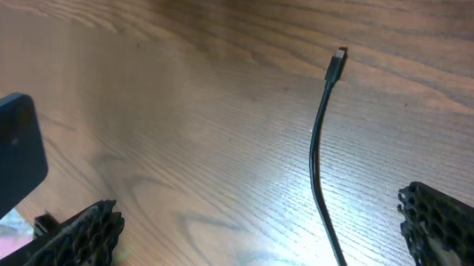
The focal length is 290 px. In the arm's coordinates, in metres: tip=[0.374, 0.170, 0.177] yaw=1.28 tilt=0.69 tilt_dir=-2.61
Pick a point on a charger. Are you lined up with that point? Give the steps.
Charger: at (313, 148)
Going straight down, the gripper lands at: (360, 154)
Offset right in the picture ≈ -0.043 m
Offset up in the picture ≈ 0.003 m
Picture right, in the arm's axes = (cos(yaw), sin(yaw)) = (cos(1.28), sin(1.28)) = (0.287, 0.958)
Picture up, in the arm's axes = (-sin(yaw), cos(yaw)) = (-0.958, 0.287)
Move = offset right * picture right + offset up * picture up = -0.043 * (0.287, 0.958) + 0.003 * (-0.958, 0.287) = (-0.015, -0.040) m
Goal = tip + move = (0.374, 0.170) + (-0.015, -0.040) = (0.359, 0.130) m
Distance to move = sqrt((-0.015)^2 + (-0.040)^2) = 0.043 m
Lined up (within 0.02 m)? 0.043 >= 0.02, so no
